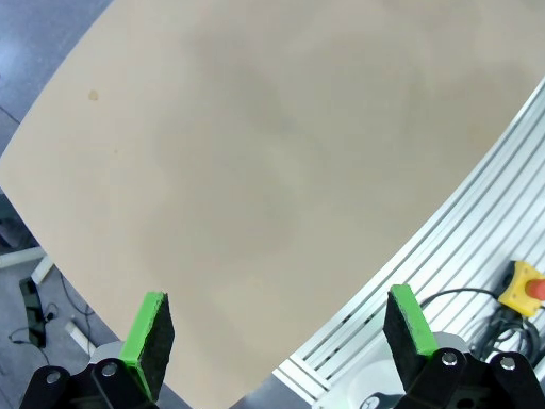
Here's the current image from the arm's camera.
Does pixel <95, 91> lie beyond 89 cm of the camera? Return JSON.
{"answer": false}
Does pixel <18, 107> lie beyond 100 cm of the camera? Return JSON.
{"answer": true}
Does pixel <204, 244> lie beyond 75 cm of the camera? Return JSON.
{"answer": false}
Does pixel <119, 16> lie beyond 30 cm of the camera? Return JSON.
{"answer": true}
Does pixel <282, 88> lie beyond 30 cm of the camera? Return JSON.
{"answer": true}
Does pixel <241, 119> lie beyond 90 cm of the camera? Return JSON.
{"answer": false}
